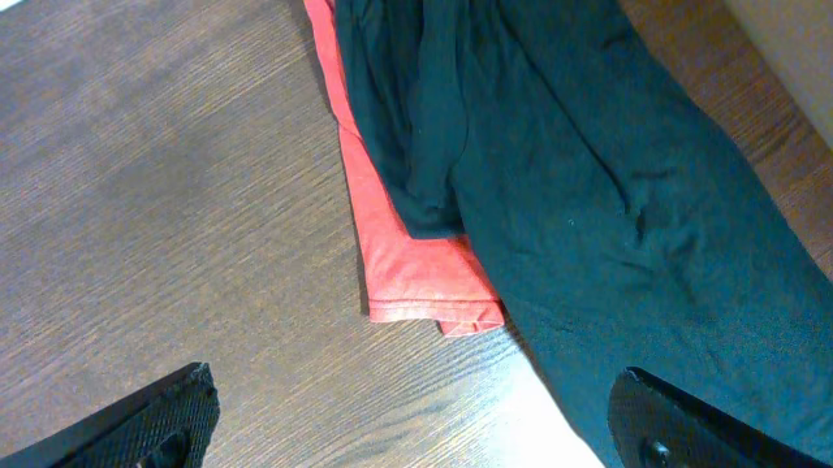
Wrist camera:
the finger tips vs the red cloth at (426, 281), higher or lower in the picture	lower
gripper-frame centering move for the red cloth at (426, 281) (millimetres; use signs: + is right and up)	[8, -85]
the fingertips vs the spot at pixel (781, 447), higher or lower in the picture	higher
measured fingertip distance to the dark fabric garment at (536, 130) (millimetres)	237
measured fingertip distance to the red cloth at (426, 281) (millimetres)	205
